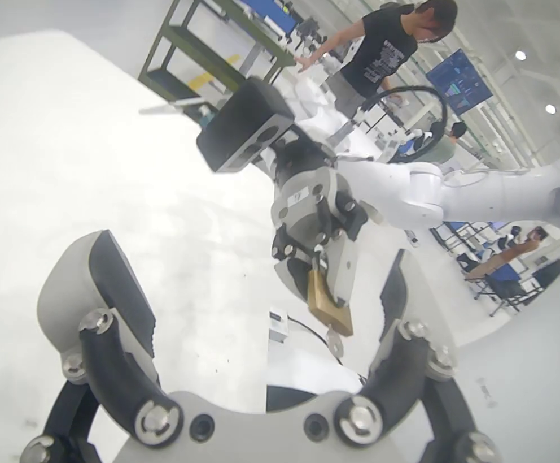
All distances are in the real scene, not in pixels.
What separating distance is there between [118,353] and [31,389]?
0.710 feet

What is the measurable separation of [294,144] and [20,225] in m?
0.30

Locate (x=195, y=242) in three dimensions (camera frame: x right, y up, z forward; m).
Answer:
(-0.133, -0.017, 0.419)

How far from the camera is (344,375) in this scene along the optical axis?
83.4cm

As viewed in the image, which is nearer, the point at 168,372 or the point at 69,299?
the point at 69,299

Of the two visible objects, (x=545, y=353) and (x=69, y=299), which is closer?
(x=69, y=299)

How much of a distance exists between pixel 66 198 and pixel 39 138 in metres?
0.11

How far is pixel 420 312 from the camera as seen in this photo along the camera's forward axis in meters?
0.09

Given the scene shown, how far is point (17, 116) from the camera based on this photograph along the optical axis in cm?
33.2

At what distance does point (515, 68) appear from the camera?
4327mm

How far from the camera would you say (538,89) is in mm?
4306

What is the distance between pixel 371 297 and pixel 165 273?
218.7 centimetres

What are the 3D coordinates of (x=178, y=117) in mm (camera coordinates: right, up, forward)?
(-236, 266, 618)

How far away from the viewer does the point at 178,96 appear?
1797 millimetres

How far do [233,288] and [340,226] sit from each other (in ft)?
0.83

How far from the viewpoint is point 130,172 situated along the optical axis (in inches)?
16.27

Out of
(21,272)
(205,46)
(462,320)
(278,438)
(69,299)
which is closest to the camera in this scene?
(278,438)

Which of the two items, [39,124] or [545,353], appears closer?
[545,353]

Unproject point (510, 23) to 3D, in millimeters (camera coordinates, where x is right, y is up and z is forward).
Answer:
(3643, 3281, 4067)

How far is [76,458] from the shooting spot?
0.06 m

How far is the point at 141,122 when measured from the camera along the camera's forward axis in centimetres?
51.2

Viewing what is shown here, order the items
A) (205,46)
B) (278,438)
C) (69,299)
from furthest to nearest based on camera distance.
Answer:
(205,46), (69,299), (278,438)

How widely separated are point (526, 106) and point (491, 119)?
590 millimetres
